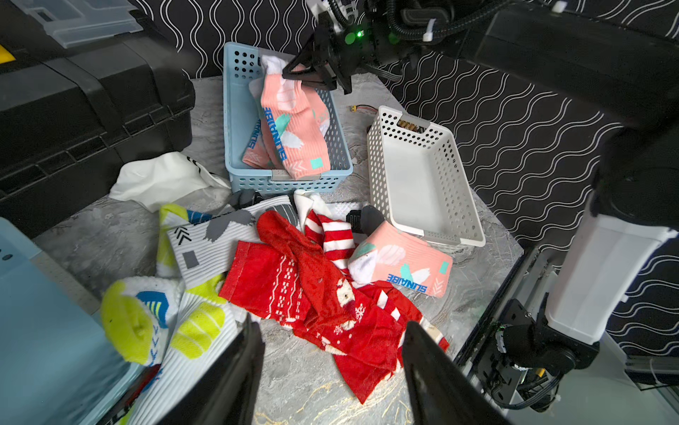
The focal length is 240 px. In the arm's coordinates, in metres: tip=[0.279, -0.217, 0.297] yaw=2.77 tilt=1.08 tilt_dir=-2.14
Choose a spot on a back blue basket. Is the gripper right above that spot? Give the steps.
Back blue basket: at (267, 182)
Spot straight below the gripper: (261, 357)
Offset right in the picture ≈ -0.032 m (measured in the arm's xy plane; from this camera angle, the point appears right of the landing spot)
Offset up in the picture ≈ 0.231 m
Picture right, in the arm's axes = (cos(yaw), sin(yaw)) = (cos(2.77), sin(2.77)) = (-0.932, 0.363)
Picture up, in the arm's axes = (-sin(yaw), cos(yaw)) = (-0.363, -0.932)
Move = offset right × picture right + offset up × picture up = -0.032 × (-0.932, 0.363) + 0.231 × (-0.363, -0.932) = (-0.054, -0.227) m
Target = tip + move = (0.279, -0.217) + (-0.054, -0.227) = (0.225, -0.444) m
Length of the move = √((-0.054)² + (-0.227)²) = 0.233 m
Lined up (within 0.02 m)? 0.233 ≥ 0.02, so no
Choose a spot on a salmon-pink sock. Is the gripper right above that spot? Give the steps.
Salmon-pink sock: at (288, 114)
Spot straight below the gripper: (261, 357)
Offset right in the picture ≈ -0.017 m (measured in the arm's xy plane; from this camera angle, the point appears right of the landing spot)
Offset up in the picture ≈ 0.337 m
Picture right, in the arm's axes = (cos(yaw), sin(yaw)) = (cos(2.77), sin(2.77)) = (-0.932, 0.363)
Picture up, in the arm's axes = (-sin(yaw), cos(yaw)) = (-0.363, -0.932)
Move = offset right × picture right + offset up × picture up = -0.017 × (-0.932, 0.363) + 0.337 × (-0.363, -0.932) = (-0.106, -0.320) m
Target = tip + move = (0.279, -0.217) + (-0.106, -0.320) = (0.173, -0.537) m
Length of the move = √((-0.106)² + (-0.320)²) = 0.337 m
Lined up (within 0.02 m)? 0.337 ≥ 0.02, so no
